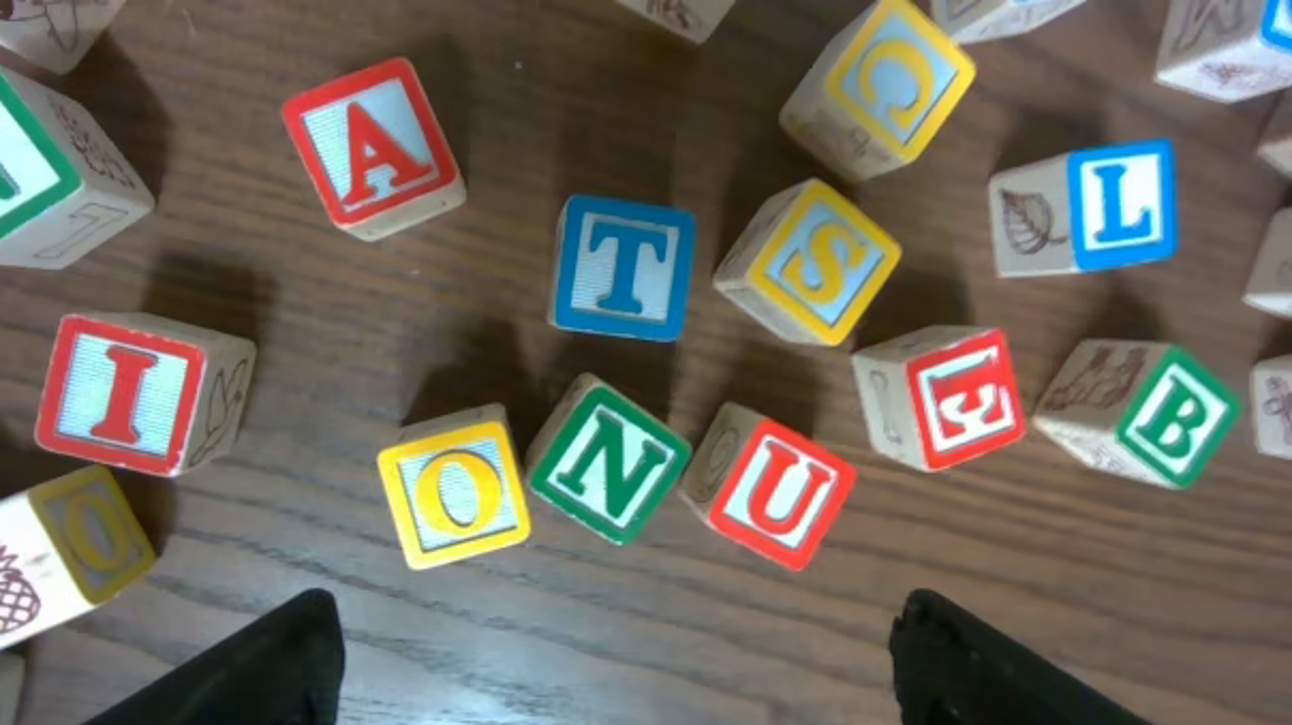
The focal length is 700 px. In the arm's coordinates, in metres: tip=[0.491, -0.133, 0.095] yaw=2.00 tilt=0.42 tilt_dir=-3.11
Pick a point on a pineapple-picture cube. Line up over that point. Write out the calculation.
Pineapple-picture cube: pixel (31, 559)
Where the gripper would land: (557, 508)
Error right in the image ≈ -0.112 m
Error up in the image ≈ -0.008 m
Image right, in the arm's axes = (cos(yaw), sin(yaw)) = (cos(2.00), sin(2.00)) = (-0.416, 0.909)
Image up, in the arm's axes = (-sin(yaw), cos(yaw)) = (-0.909, -0.416)
Move = error right × image right + error up × image up = -0.112 × (-0.416, 0.909) + (-0.008) × (-0.909, -0.416) = (0.054, -0.098) m
Goal = tip + move = (0.491, -0.133) + (0.054, -0.098) = (0.545, -0.231) m
Distance to move = √(0.054² + (-0.098)²) = 0.112 m
Lined up already (within 0.02 m)? 0.112 ≥ 0.02, so no
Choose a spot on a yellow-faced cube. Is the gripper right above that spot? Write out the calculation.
Yellow-faced cube: pixel (448, 469)
Where the gripper would land: (557, 508)
Error right in the image ≈ -0.025 m
Error up in the image ≈ 0.010 m
Image right, in the arm's axes = (cos(yaw), sin(yaw)) = (cos(2.00), sin(2.00)) = (-0.416, 0.909)
Image up, in the arm's axes = (-sin(yaw), cos(yaw)) = (-0.909, -0.416)
Move = error right × image right + error up × image up = -0.025 × (-0.416, 0.909) + 0.010 × (-0.909, -0.416) = (0.001, -0.027) m
Goal = tip + move = (0.491, -0.133) + (0.001, -0.027) = (0.492, -0.160) m
Distance to move = √(0.001² + (-0.027)²) = 0.027 m
Lined up (within 0.02 m)? 0.027 ≥ 0.02, so no
